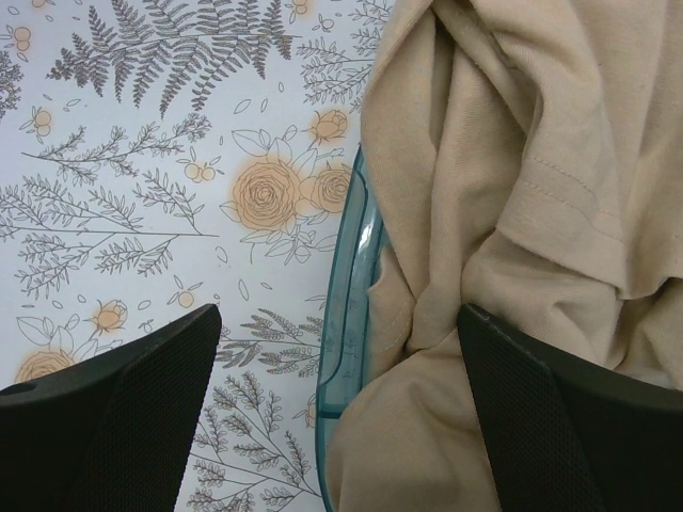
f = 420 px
Along the camera's viewing axis, the spot at pixel x=596, y=387 is 7.6 centimetres out.
In this photo, of the spot at pixel x=130, y=129 and the spot at pixel x=145, y=380, the more distant one is the spot at pixel x=130, y=129.
The z-distance from the camera to the spot at pixel x=471, y=386 is 13.5 centimetres.
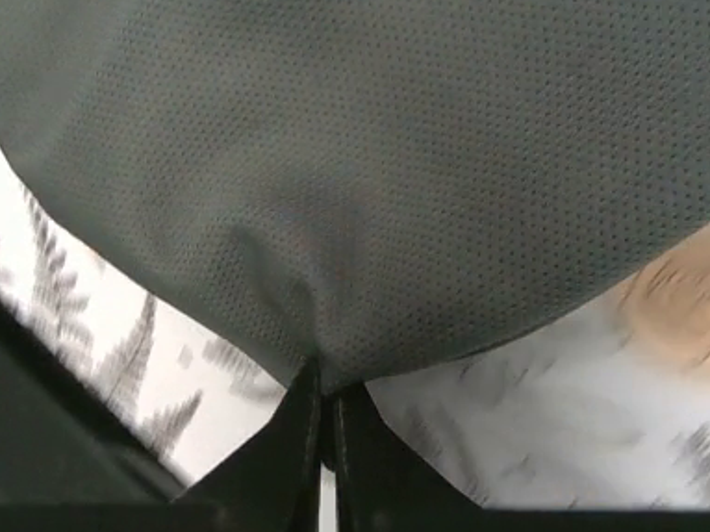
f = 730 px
Along the camera's viewing axis, the spot at pixel x=623, y=495 is 13.4 centimetres out.
In this photo, of the spot at pixel x=304, y=445 and the spot at pixel x=54, y=445, the more distant one is the spot at pixel x=54, y=445.
The z-distance from the camera to the spot at pixel x=151, y=379 is 17.5 centimetres.
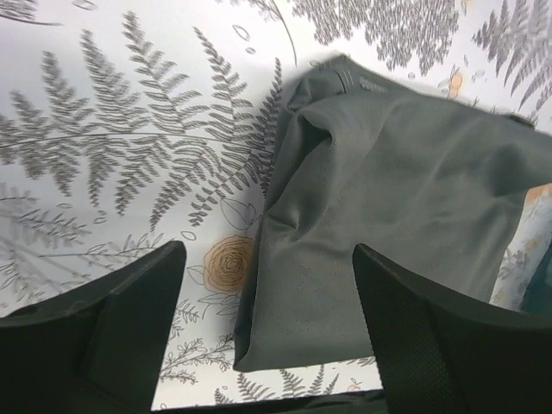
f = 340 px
Along the camera's viewing axis, the spot at pixel x=454, y=298 is 8.6 centimetres out.
In this photo, of the spot at pixel x=167, y=193 and the spot at pixel x=134, y=69, the more distant one is the spot at pixel x=167, y=193.
The z-distance from the camera to the spot at pixel x=439, y=183 is 22.7 centimetres.
